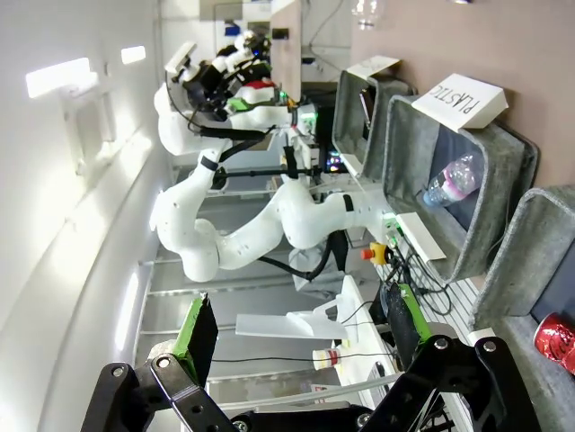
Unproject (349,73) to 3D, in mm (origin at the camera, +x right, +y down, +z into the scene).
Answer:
(153, -373, 754)

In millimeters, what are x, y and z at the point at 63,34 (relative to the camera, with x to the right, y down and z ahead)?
(-1807, -1506, 1863)

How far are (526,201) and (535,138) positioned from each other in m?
0.138

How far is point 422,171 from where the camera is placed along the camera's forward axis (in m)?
0.617

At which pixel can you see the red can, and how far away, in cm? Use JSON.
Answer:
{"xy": [557, 340], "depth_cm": 26.6}

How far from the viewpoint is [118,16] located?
2907 mm

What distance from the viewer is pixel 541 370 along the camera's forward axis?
299 mm

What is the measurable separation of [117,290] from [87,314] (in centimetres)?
62.8

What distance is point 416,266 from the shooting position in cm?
93.3

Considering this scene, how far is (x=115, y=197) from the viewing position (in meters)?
2.947

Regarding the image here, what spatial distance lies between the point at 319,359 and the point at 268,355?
205.4cm

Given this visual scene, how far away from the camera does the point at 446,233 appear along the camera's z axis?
551 millimetres

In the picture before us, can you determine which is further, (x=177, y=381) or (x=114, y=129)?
(x=114, y=129)

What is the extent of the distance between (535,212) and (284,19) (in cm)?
215.4

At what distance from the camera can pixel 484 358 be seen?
0.277 feet

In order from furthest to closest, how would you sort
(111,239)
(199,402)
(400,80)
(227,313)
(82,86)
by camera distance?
1. (227,313)
2. (111,239)
3. (82,86)
4. (400,80)
5. (199,402)

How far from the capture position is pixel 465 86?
0.402 m

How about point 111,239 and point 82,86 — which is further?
point 111,239
